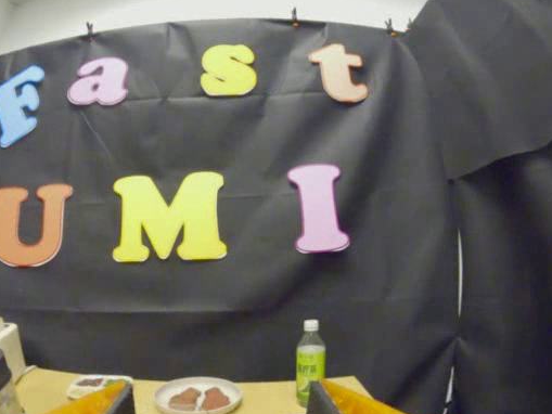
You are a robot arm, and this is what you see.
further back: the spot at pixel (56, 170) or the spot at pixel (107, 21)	the spot at pixel (107, 21)
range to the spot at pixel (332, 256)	104 centimeters
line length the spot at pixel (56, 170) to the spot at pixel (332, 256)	96 centimeters
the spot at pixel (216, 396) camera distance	68 centimeters
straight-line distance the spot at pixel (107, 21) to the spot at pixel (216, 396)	169 centimeters
